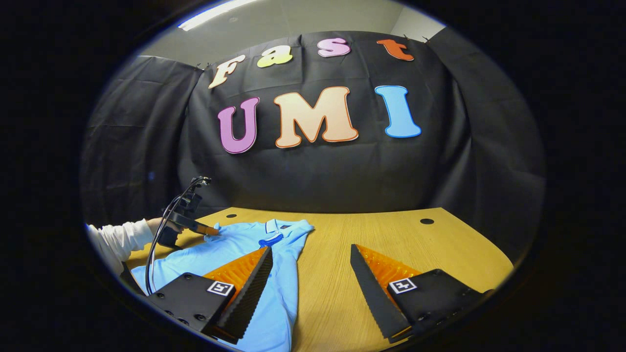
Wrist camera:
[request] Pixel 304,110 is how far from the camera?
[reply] 64.4 centimeters
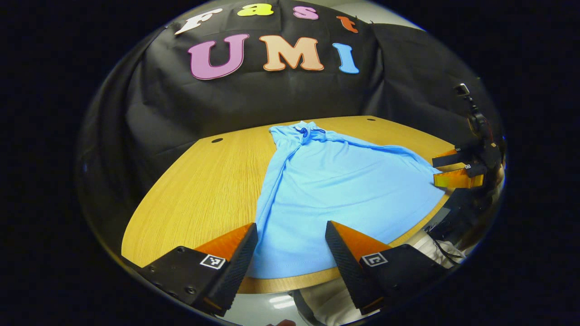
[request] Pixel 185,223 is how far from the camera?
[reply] 17.0 centimeters
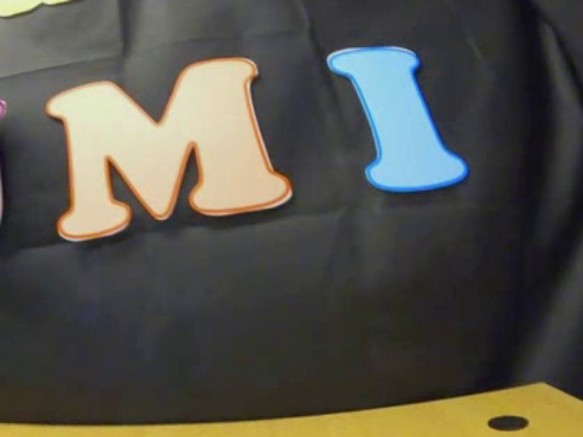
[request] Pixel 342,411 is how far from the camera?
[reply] 62.7 centimeters
